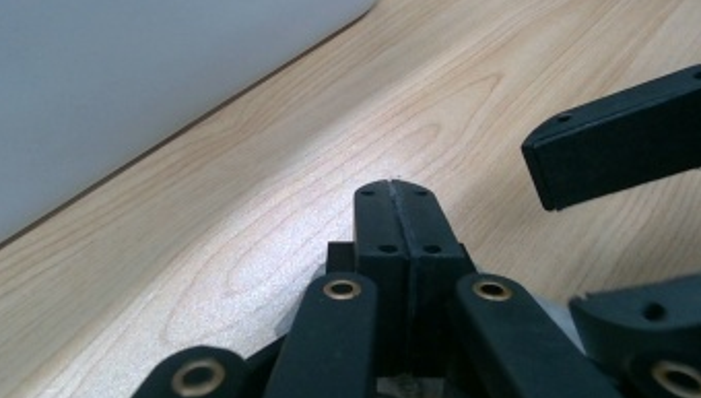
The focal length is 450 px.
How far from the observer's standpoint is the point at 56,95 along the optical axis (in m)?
0.121

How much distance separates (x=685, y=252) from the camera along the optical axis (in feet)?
0.490

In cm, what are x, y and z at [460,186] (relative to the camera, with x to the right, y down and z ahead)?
(4.0, -0.4, 16.1)

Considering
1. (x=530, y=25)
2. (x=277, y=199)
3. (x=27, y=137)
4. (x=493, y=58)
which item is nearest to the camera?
(x=27, y=137)

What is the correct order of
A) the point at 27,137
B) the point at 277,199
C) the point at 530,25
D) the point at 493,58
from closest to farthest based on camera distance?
the point at 27,137 < the point at 277,199 < the point at 493,58 < the point at 530,25

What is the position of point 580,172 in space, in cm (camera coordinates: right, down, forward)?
(5.4, -0.6, 10.6)

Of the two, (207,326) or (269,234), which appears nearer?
(207,326)

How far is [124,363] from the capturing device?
117mm

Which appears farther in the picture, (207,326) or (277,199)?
(277,199)

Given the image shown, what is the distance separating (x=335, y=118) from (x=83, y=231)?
0.322ft

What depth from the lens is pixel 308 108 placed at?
183 mm

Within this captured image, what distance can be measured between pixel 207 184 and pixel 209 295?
0.043 meters

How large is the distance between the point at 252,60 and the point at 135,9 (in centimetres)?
5.7

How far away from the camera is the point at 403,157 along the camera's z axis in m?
0.169

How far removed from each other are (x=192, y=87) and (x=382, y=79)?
0.268ft

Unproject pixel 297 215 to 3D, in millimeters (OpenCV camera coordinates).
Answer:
(-18, 5, 150)

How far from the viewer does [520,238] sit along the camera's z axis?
149mm

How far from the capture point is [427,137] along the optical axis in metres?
0.177

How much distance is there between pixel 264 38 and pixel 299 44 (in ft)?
0.079

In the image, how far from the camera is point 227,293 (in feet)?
0.429

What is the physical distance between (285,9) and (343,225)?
91 mm

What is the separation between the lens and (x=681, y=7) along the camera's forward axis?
0.837ft
